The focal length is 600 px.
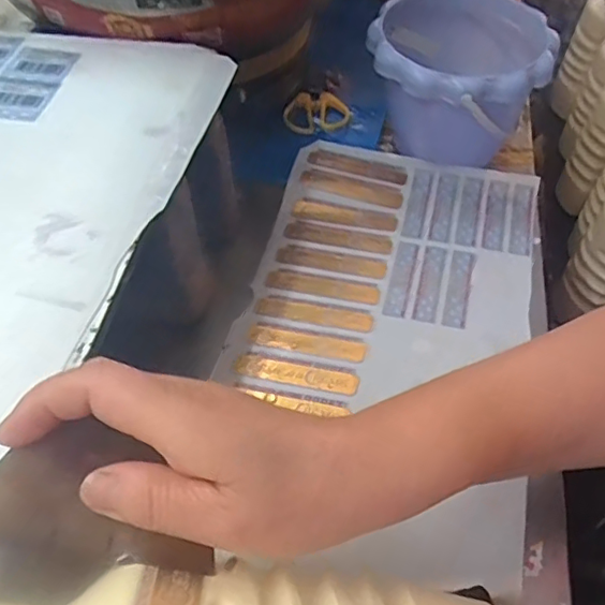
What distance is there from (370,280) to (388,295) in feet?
0.073

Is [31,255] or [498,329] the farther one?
[498,329]

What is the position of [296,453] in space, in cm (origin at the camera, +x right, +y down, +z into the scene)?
(-0.2, 5.7, 22.5)

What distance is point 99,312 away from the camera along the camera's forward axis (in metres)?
0.336

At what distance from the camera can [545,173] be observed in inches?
42.96

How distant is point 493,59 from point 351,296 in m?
0.306

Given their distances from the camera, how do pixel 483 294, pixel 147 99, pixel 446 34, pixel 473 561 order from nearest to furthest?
pixel 473 561 < pixel 147 99 < pixel 483 294 < pixel 446 34

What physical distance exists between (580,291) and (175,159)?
0.565 meters

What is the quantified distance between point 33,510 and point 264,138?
0.445 meters

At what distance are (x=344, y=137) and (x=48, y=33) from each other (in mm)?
265

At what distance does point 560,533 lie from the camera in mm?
376

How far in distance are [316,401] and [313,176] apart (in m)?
0.242

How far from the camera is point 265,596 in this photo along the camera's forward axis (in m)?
0.226

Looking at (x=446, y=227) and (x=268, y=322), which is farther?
(x=446, y=227)

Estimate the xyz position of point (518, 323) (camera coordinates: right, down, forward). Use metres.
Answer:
(0.175, 0.017, 0.473)

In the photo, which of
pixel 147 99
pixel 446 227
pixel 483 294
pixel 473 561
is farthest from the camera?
pixel 446 227

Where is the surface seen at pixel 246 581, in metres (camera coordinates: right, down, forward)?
(-0.022, 0.109, 0.230)

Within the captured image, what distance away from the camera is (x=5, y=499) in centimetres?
23.2

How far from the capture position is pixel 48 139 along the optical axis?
0.427m

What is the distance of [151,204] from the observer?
38.3 centimetres

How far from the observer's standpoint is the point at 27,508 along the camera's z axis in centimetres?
23.3

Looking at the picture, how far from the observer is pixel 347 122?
25.34 inches

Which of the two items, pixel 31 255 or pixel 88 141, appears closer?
pixel 31 255
